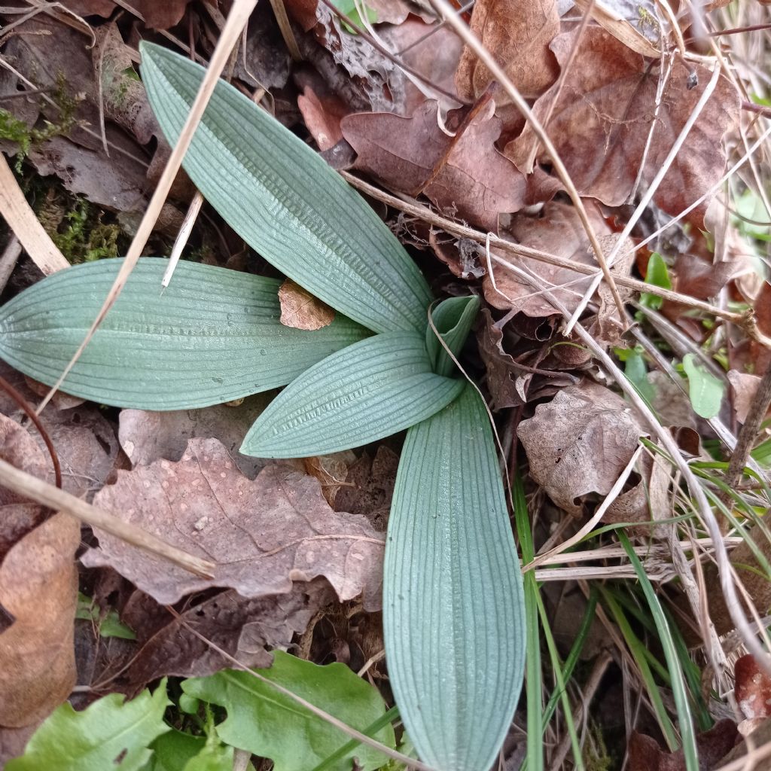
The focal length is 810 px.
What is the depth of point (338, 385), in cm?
15.5
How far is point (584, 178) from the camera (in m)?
0.180
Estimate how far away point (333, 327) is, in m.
0.166
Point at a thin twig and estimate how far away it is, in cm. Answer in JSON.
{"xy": [647, 196], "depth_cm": 16.6}
